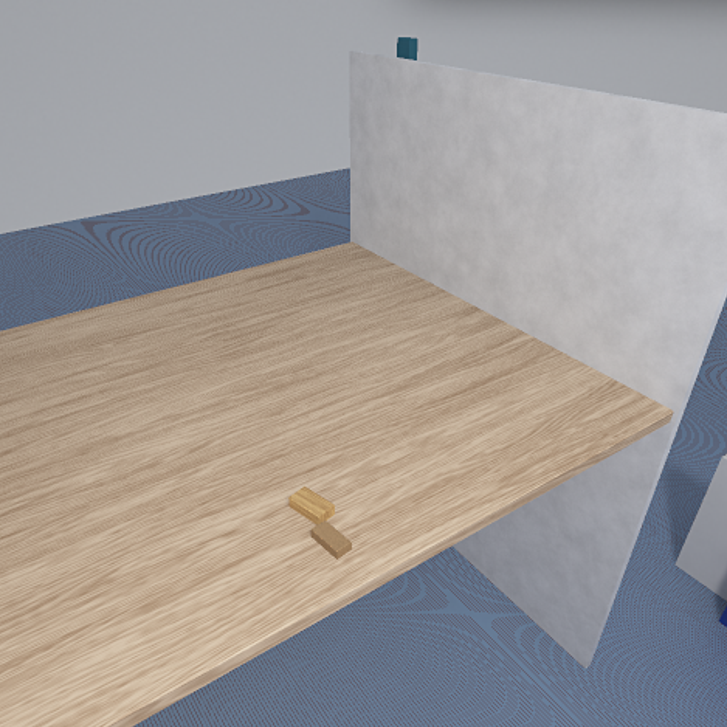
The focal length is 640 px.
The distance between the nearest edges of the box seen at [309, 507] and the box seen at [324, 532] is 0.9 centimeters.
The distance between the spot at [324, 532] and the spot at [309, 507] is 5.7 centimeters.
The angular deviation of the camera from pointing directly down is 59°.
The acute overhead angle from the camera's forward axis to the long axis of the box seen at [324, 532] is 43°.
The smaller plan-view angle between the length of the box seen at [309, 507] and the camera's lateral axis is 41°.
